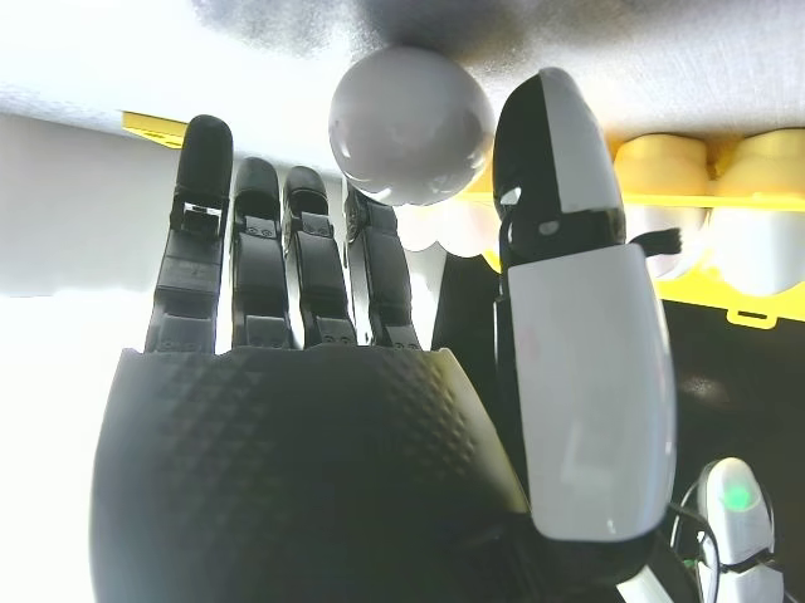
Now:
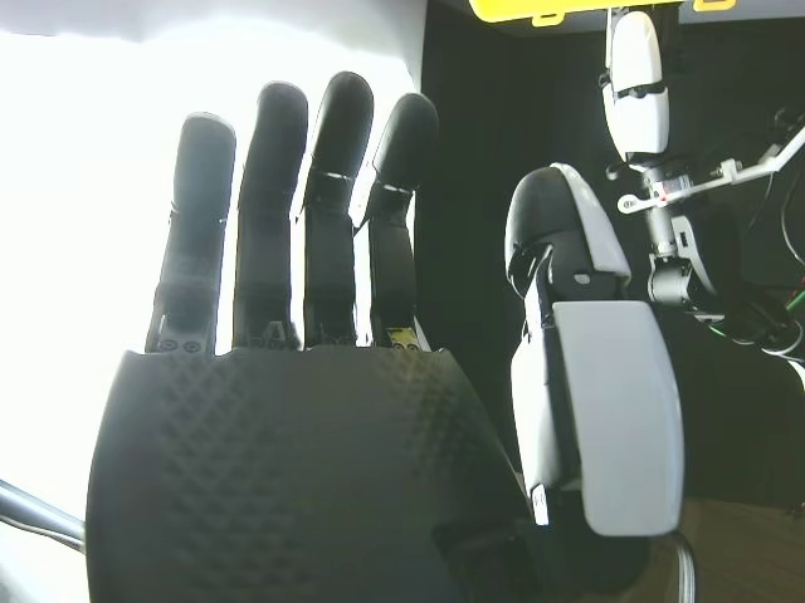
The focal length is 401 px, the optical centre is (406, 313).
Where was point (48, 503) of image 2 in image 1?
out of view
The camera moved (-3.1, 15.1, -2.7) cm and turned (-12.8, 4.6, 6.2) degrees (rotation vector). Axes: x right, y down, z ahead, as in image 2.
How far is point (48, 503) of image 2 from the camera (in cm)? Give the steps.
Match in image 1: out of view, so can't triangulate
Estimated depth ≈ 30.7 cm
